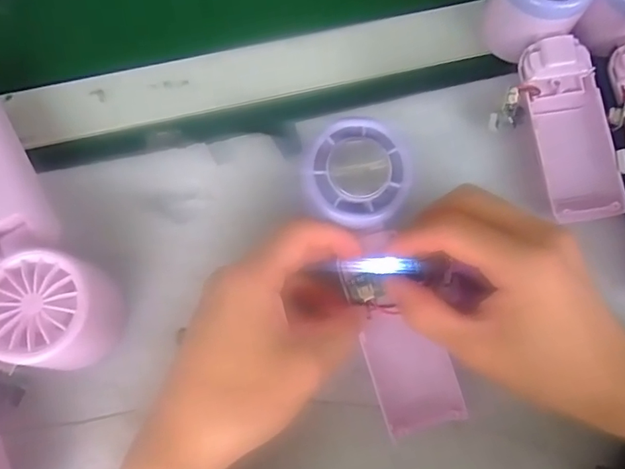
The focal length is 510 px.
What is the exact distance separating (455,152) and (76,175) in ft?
0.763

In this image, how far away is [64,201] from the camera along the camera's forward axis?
0.279m

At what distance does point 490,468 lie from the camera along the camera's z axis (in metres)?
0.277

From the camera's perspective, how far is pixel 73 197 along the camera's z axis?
0.927 feet

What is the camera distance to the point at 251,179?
30.9 centimetres

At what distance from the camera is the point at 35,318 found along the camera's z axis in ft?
0.765

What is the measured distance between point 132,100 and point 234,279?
17.1 cm

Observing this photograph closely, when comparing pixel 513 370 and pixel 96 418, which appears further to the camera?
pixel 96 418

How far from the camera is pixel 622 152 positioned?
29.4 cm

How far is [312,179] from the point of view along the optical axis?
0.833 ft

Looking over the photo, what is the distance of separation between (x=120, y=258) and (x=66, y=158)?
68mm

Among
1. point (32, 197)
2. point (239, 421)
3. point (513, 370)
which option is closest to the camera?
point (239, 421)

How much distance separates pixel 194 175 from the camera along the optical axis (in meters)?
0.307

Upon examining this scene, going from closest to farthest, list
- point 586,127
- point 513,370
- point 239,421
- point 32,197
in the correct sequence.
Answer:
point 239,421 < point 513,370 < point 32,197 < point 586,127

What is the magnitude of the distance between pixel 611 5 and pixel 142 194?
0.296 m

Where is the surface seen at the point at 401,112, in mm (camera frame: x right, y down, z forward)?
(60, -82, 342)

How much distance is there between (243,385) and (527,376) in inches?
4.95

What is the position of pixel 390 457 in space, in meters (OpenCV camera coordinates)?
(0.042, 0.121, 0.277)

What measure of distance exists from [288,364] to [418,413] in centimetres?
9.9

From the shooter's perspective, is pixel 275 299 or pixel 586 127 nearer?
pixel 275 299

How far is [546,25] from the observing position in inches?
11.82

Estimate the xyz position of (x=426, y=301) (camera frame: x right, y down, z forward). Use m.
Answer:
(0.054, 0.032, 0.245)

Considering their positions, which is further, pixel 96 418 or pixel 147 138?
pixel 147 138
